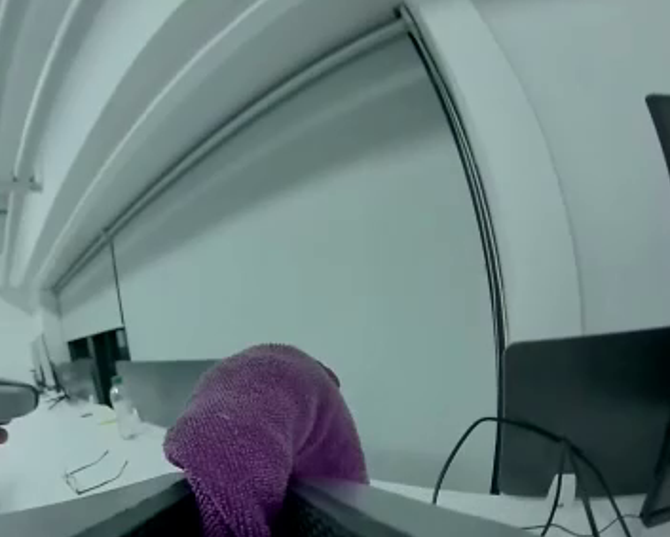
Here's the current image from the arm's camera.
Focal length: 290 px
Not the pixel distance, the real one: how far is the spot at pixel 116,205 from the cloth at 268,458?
Roughly 158.7 cm.
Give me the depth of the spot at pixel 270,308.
Roughly 88.2 cm.
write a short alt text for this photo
a purple cloth held in a gripper above a white desk in an office-like room.
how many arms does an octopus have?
eight
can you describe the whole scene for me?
a gripper is holding a fuzzy purple cloth in front of a long white desk. there's a clear bottle and a pair of glasses on the left, and dark screens and black cables on the right. behind it all are big pale window blinds and white walls, and the wide lens makes everything look curved.
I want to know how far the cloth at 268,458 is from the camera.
Roughly 7.6 cm.
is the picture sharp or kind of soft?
kind of soft and a bit blurry
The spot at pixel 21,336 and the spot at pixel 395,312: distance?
Roughly 384.6 cm.
